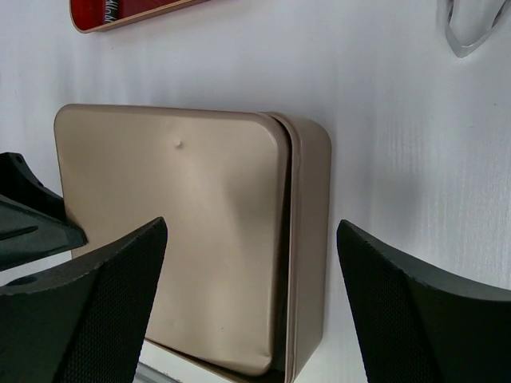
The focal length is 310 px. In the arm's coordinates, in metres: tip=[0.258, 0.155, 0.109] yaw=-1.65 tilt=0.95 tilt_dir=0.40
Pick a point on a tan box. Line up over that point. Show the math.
Tan box: at (236, 183)
Going straight down, the gripper lands at: (279, 221)
Gap right in the picture ≈ -0.024 m
Gap up in the picture ≈ 0.021 m
Picture right, in the arm's axes = (cos(yaw), sin(yaw)) = (cos(-1.65), sin(-1.65)) = (-0.079, -0.997)
Picture up, in the arm's axes = (-sin(yaw), cos(yaw)) = (0.997, -0.079)
Move = gap right × picture right + gap up × picture up = -0.024 × (-0.079, -0.997) + 0.021 × (0.997, -0.079) = (0.023, 0.022) m
Target = tip + move = (0.258, 0.155) + (0.023, 0.022) = (0.281, 0.177) m
Length of the move = √(0.023² + 0.022²) = 0.032 m
Lined up to begin with (within 0.02 m)? 0.032 ≥ 0.02, so no
